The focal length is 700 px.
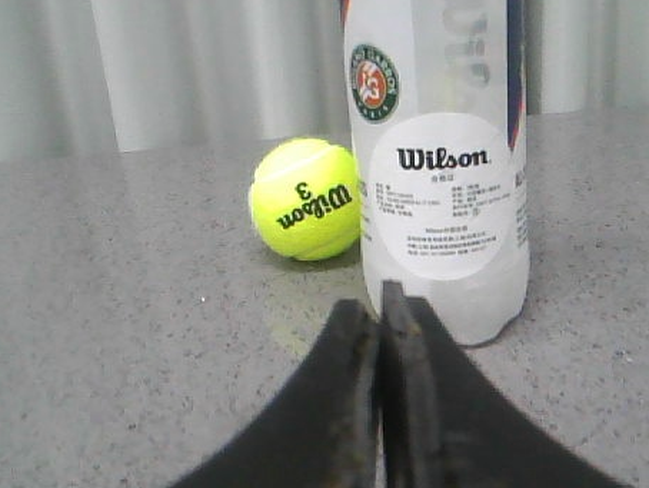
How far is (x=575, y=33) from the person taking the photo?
61.8 cm

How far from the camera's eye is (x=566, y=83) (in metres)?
0.636

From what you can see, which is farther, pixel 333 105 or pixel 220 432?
pixel 333 105

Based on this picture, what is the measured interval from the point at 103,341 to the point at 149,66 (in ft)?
1.209

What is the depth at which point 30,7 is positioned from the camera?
63.0cm

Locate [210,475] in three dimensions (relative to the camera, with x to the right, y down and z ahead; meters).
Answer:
(-0.011, 0.022, 0.069)

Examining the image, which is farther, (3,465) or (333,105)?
(333,105)

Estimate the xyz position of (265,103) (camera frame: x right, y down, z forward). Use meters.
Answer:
(-0.056, -0.131, 0.652)

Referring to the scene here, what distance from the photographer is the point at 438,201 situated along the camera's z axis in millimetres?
271

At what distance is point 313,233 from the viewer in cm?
36.9

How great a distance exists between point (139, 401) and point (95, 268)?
149 mm

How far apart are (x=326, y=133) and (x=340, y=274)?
0.315 m

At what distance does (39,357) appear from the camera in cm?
33.9

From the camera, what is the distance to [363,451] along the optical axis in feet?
0.256

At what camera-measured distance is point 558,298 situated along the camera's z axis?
0.330 metres

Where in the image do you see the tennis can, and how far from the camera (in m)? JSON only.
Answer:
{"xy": [441, 116], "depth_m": 0.259}

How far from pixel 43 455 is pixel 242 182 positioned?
303mm

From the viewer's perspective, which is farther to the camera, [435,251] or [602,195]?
[602,195]
